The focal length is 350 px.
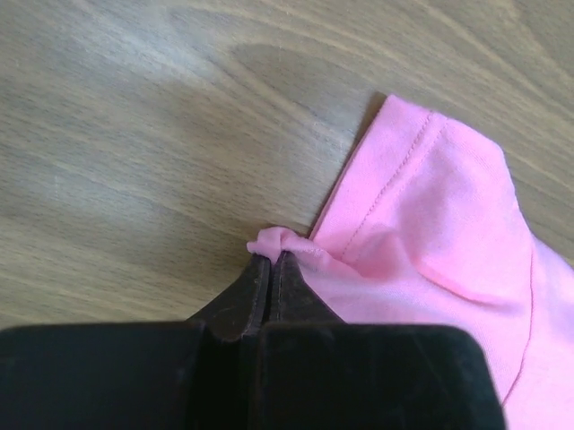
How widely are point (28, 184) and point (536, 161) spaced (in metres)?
0.211

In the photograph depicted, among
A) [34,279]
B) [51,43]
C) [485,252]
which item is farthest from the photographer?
[485,252]

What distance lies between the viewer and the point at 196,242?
0.143 m

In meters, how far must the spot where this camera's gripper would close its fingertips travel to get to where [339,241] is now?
0.028

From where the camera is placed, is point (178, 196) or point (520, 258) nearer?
point (178, 196)

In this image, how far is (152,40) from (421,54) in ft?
0.328

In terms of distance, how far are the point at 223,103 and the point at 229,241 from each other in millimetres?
54

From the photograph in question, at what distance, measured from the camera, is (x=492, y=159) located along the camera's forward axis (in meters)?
0.146

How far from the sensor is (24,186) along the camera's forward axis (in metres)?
0.125

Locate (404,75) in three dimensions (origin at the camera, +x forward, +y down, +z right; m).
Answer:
(0.137, -0.057, 0.045)

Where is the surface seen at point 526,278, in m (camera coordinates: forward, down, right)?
(0.169, 0.028, 0.116)

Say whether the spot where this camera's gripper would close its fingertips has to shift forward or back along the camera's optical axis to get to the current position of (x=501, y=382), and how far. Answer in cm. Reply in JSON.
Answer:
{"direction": "forward", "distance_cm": 3.6}

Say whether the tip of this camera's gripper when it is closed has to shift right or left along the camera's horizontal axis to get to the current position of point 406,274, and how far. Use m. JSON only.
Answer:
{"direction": "right", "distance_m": 0.056}

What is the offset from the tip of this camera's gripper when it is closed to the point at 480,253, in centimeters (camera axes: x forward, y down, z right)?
(0.6, -0.1, 9.1)

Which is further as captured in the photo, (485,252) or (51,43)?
(485,252)

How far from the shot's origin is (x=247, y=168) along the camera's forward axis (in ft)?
0.451

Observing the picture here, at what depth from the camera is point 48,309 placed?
14.1 centimetres

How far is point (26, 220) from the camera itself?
5.08 inches

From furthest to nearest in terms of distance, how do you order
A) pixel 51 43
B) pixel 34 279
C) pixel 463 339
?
pixel 34 279, pixel 51 43, pixel 463 339

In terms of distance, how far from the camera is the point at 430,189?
14.5cm

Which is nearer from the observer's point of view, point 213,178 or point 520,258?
point 213,178

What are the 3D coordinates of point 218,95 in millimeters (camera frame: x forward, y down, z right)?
(127, -45, -26)

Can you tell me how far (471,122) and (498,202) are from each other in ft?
0.120

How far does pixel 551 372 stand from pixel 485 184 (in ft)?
0.412

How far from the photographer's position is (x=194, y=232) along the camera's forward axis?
5.57 inches

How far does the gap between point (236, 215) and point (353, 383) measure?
0.116 metres

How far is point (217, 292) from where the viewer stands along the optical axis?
5.97 inches
